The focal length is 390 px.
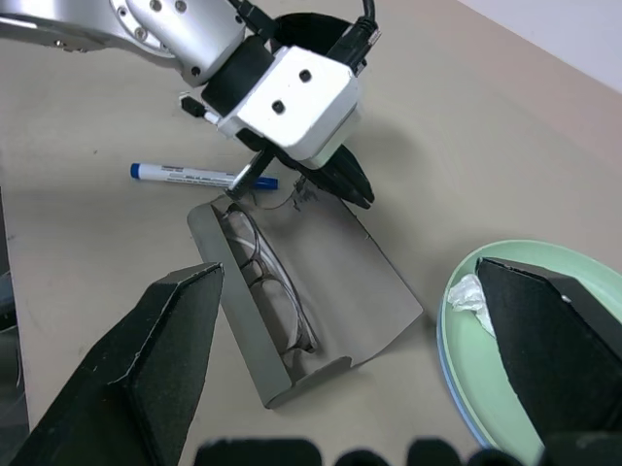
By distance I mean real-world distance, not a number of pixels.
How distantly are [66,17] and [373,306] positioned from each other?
0.242m

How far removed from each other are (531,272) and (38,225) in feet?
1.069

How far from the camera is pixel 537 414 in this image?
0.251 feet

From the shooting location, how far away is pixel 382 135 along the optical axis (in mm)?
408

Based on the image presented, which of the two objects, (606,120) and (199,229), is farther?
(606,120)

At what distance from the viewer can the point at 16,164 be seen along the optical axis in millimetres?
325

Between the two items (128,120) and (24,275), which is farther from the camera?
(128,120)

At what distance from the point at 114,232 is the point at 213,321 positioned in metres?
0.231

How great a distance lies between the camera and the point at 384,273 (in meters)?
0.285

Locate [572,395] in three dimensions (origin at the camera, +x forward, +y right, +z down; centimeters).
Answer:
(6.8, 4.8, 2.9)

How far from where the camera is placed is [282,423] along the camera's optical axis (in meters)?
0.223

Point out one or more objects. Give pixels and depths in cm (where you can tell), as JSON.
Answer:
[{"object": "glasses", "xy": [273, 292]}, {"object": "grey case", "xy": [364, 256], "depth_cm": 29.3}]

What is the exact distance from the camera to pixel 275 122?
0.173m

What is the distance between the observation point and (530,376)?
0.260ft

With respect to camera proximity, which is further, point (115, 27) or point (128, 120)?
point (128, 120)

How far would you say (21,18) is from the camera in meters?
0.179

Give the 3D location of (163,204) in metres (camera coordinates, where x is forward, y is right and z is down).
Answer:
(0.315, -0.116, -0.024)

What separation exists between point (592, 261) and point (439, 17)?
51.2cm
